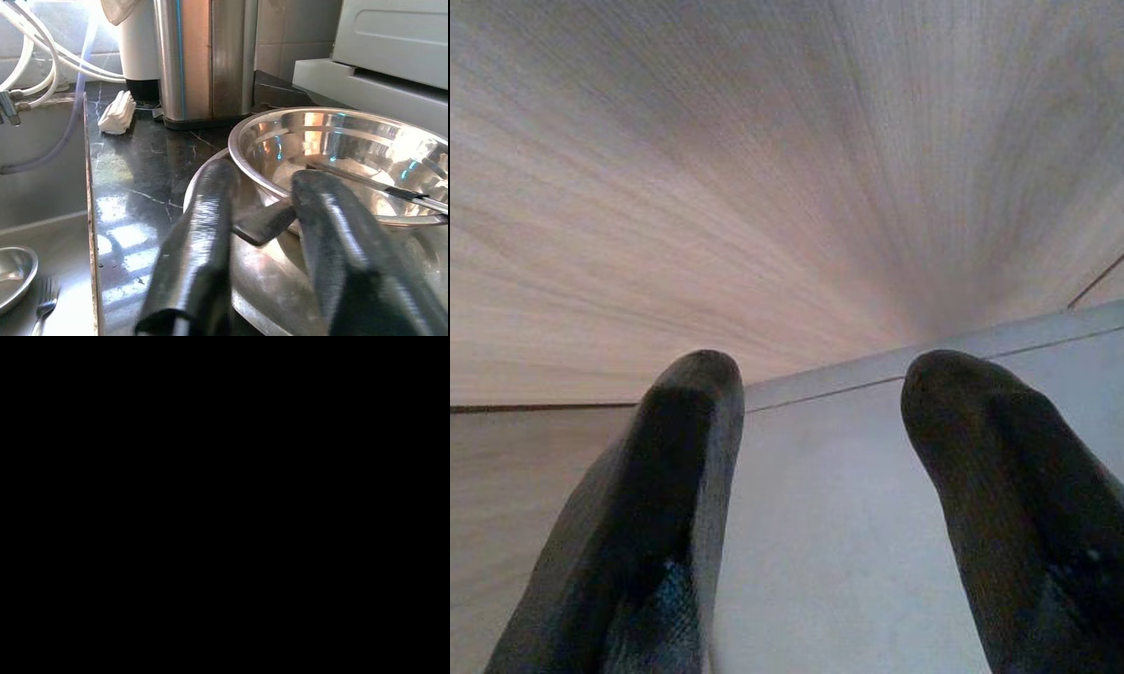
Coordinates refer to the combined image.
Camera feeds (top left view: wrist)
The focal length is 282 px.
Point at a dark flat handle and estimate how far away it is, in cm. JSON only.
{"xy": [262, 221], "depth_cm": 9.2}
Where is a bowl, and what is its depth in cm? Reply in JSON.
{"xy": [336, 150], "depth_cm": 22.1}
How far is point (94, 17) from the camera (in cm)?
43.3
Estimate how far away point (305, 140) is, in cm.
22.4
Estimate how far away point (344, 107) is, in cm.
46.0
